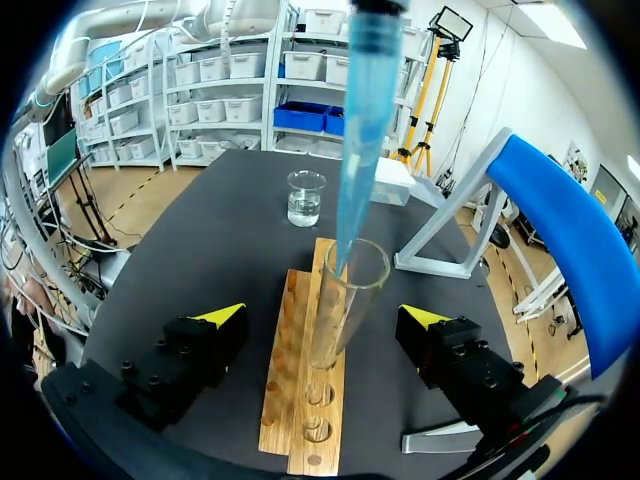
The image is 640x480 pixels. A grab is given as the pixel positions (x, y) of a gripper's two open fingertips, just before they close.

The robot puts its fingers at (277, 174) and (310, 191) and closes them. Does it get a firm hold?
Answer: No

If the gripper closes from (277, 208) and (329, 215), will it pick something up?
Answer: No

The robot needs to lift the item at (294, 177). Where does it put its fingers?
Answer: [[281, 191], [329, 196]]

